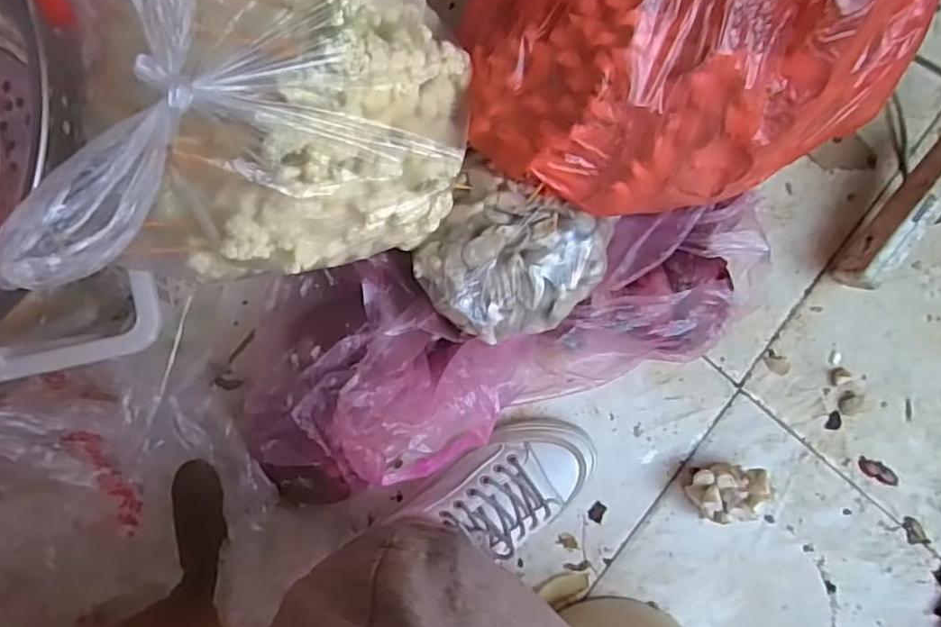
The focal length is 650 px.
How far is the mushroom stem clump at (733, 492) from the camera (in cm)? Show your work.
Opposite edges: (683, 491), (774, 492)
True span ≈ 8.5 cm
Apparent span = √((774 − 683)² + (492 − 491)²) = 91 px
Depth = focal length × true span / apparent span = 650 × 8.5 / 91 = 60.7 cm
